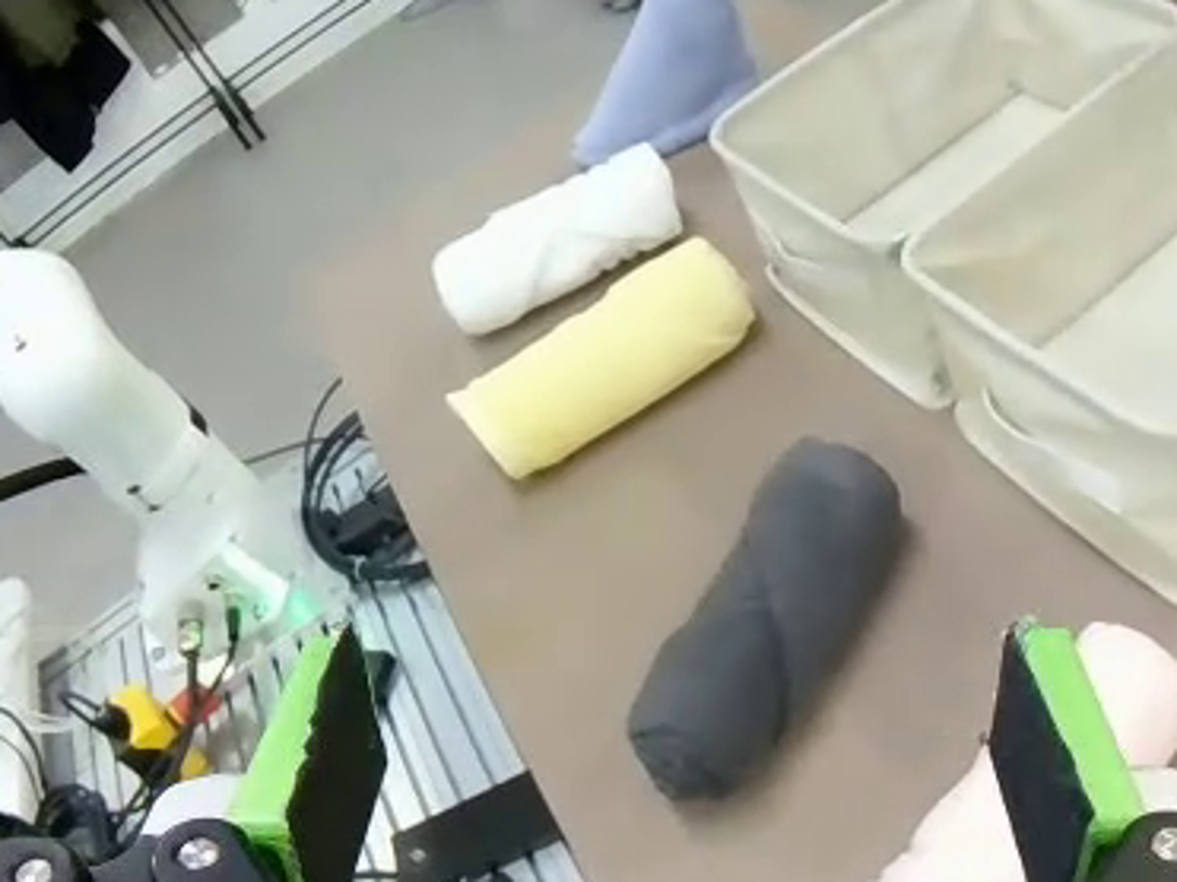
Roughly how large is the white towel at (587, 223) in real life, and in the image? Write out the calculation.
Actual size: about 21.4 cm
Edge pixels: (440, 300), (671, 180)
Apparent size = sqrt((671 - 440)^2 + (300 - 180)^2) = 260 px
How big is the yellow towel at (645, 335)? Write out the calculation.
Actual size: about 21.2 cm
Edge pixels: (485, 445), (737, 273)
Apparent size = sqrt((737 - 485)^2 + (445 - 273)^2) = 305 px
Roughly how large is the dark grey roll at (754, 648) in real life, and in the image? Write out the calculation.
Actual size: about 20.8 cm
Edge pixels: (667, 792), (868, 461)
Apparent size = sqrt((868 - 667)^2 + (792 - 461)^2) = 387 px
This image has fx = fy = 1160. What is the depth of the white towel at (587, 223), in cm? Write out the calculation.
Depth = focal length * actual size / apparent size = 1160 * 21.4 / 260 = 95.5 cm
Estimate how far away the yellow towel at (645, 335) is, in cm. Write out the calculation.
Depth = focal length * actual size / apparent size = 1160 * 21.2 / 305 = 80.6 cm
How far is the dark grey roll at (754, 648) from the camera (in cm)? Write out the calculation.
Depth = focal length * actual size / apparent size = 1160 * 20.8 / 387 = 62.3 cm
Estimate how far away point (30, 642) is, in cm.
111.2
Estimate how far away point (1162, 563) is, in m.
0.544
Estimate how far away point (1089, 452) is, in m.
0.530
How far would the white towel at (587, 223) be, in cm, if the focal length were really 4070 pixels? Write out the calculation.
Depth = focal length * actual size / apparent size = 4070 * 21.4 / 260 = 335.0 cm
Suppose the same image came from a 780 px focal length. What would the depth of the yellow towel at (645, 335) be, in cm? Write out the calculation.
Depth = focal length * actual size / apparent size = 780 * 21.2 / 305 = 54.2 cm
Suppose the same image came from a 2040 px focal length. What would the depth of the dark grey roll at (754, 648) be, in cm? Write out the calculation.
Depth = focal length * actual size / apparent size = 2040 * 20.8 / 387 = 109.6 cm
